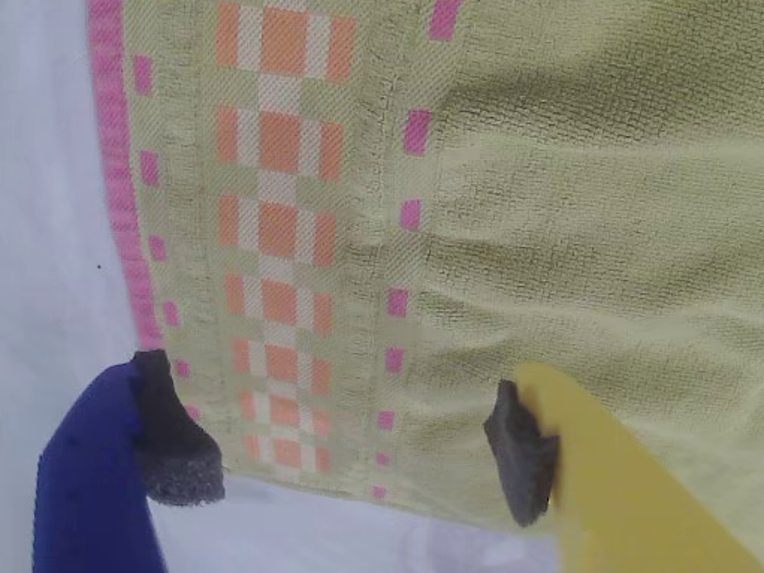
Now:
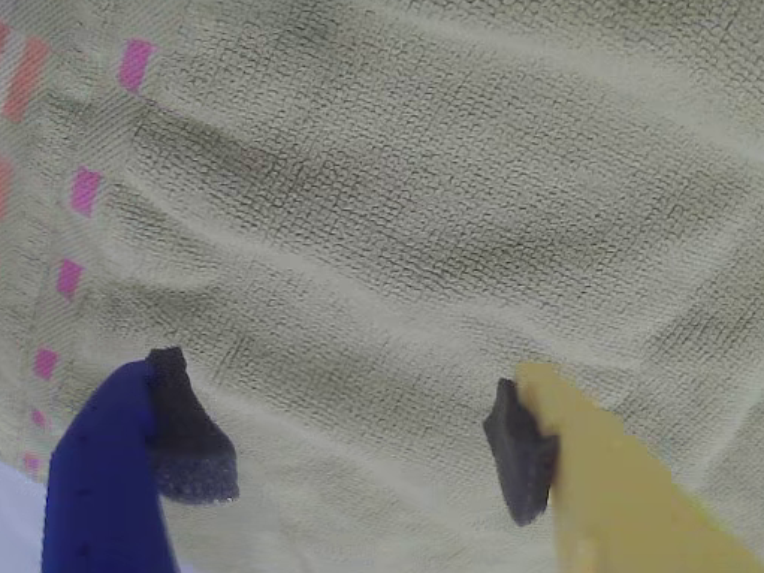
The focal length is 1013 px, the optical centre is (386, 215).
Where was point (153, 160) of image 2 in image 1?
[446, 274]
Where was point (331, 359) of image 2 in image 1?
[602, 365]
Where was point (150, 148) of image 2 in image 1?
[441, 267]
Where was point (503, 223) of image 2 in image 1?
[698, 251]
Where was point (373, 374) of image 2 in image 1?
[635, 367]
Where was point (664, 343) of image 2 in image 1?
out of view
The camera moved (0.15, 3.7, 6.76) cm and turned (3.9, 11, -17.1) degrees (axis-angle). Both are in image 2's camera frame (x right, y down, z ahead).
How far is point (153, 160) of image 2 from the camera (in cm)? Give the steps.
Same point in image 1: (446, 274)
Lens distortion: small
Corrected for the turn = (446, 274) rotated by (-3.9, -11, 17.1) degrees = (222, 330)
Parallax in y = 330 - 160 = 170 px
Pixels from centre = 330 - 215 = 115 px
Depth = (focal length * move down - pixels from centre * move ahead) / parallax = (1013 * 3.7 - 115 * 6.76) / 170 = (3748.1 - 777.4) / 170 = 2970.7 / 170 = 17.5 cm
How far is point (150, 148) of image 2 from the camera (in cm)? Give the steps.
Same point in image 1: (441, 267)
Lens distortion: small
Corrected for the turn = (441, 267) rotated by (-3.9, -11, 17.1) degrees = (220, 321)
Parallax in y = 321 - 148 = 173 px
Pixels from centre = 321 - 215 = 106 px
Depth = (focal length * move down - pixels from centre * move ahead) / parallax = (1013 * 3.7 - 106 * 6.76) / 173 = (3748.1 - 716.56) / 173 = 3031.54 / 173 = 17.5 cm
